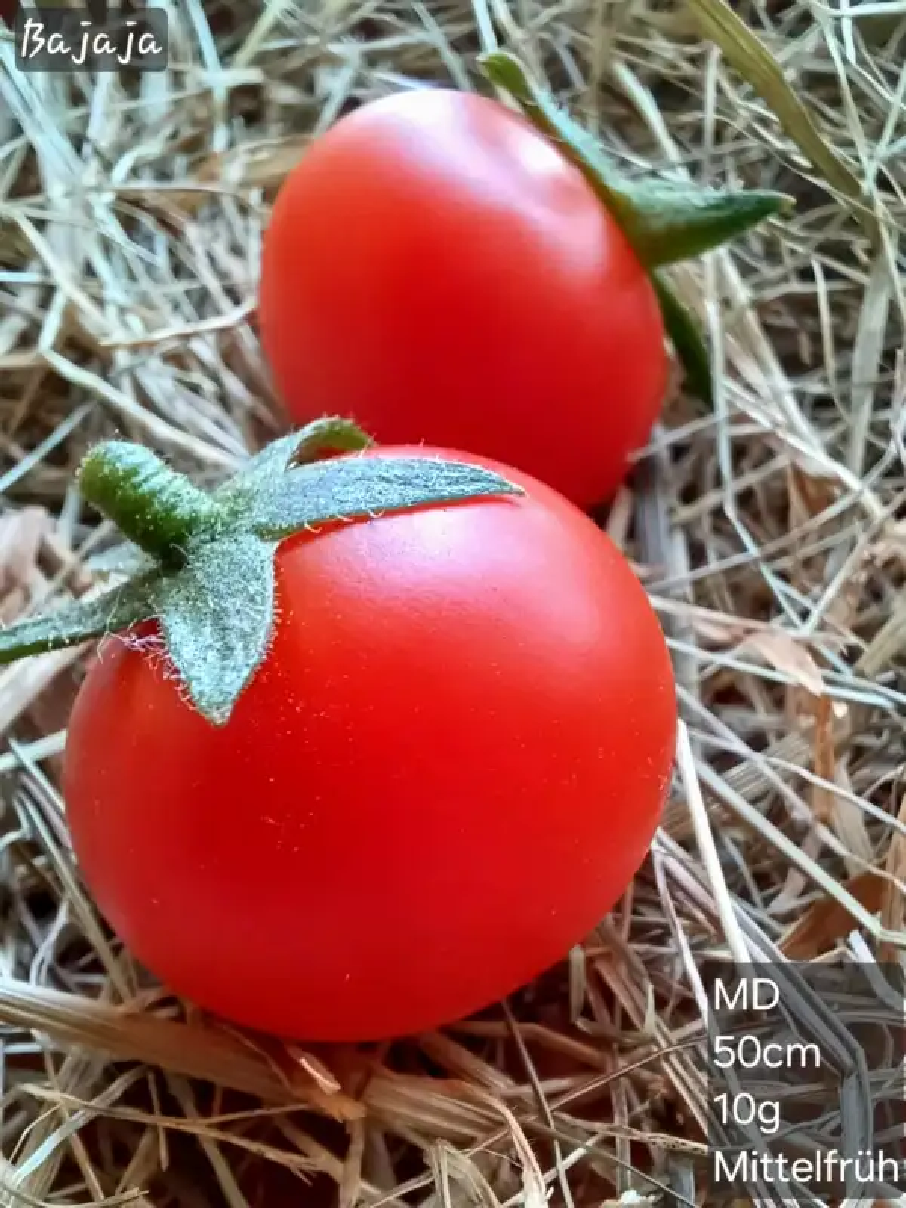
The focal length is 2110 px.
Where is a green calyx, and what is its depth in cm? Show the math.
Position in the image: (647, 209)
Endpoints: (502, 52), (710, 399)
Apparent size = sqrt((710 - 502)**2 + (399 - 52)**2) = 405 px
Actual size ~ 2.1 cm
Distance from the camera = focal length * actual size / apparent size = 2110 * 2.1 / 405 = 10.9 cm
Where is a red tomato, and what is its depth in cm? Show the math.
Position in the image: (387, 775)
Endpoints: (120, 933), (650, 612)
Apparent size = sqrt((650 - 120)**2 + (933 - 612)**2) = 620 px
Actual size ~ 2.6 cm
Distance from the camera = focal length * actual size / apparent size = 2110 * 2.6 / 620 = 8.8 cm
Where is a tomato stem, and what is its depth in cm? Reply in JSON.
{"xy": [147, 499], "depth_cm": 9.1}
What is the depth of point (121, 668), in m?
0.091
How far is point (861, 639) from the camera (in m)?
0.115
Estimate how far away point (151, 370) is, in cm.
12.4
